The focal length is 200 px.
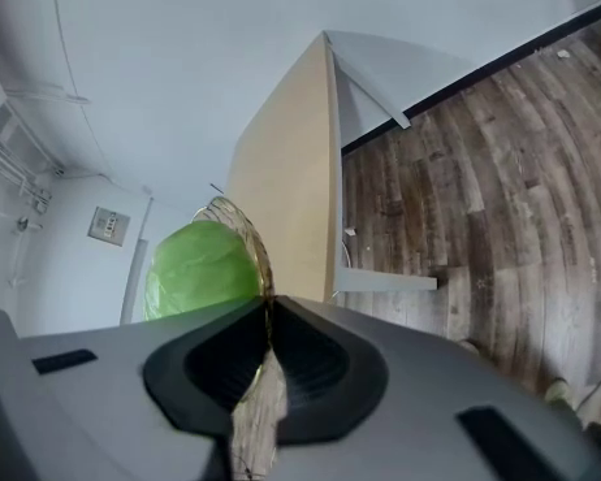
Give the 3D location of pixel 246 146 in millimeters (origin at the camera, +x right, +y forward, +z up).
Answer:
(-308, 1023, 549)

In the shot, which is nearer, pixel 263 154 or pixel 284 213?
pixel 284 213

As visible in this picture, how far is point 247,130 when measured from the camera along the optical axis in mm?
1107

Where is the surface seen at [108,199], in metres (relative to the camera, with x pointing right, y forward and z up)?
(-2.853, 2.053, 0.507)

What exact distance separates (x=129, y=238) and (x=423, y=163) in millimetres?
3499

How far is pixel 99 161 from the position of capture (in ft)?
5.09

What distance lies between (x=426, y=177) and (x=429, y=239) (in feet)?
1.05

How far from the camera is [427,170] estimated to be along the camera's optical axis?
2.981ft

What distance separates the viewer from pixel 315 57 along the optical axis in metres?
0.55

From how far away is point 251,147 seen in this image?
92.9 centimetres

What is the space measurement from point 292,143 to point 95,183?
334.2cm

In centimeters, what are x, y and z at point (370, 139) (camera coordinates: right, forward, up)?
(49.9, 121.9, 67.2)

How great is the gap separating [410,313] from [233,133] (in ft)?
5.13

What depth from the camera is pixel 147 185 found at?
2135 millimetres

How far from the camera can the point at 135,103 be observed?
2.804 feet

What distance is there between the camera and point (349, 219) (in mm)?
1307

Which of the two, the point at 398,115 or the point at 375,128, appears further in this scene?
the point at 375,128

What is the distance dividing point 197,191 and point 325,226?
2.40 metres

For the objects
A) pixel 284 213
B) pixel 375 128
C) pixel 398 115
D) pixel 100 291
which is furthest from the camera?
pixel 100 291

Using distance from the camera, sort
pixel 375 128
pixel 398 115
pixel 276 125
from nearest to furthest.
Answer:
pixel 276 125 < pixel 398 115 < pixel 375 128

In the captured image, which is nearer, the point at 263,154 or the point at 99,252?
the point at 263,154

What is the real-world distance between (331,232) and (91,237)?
3.40 m

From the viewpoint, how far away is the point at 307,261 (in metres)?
0.40
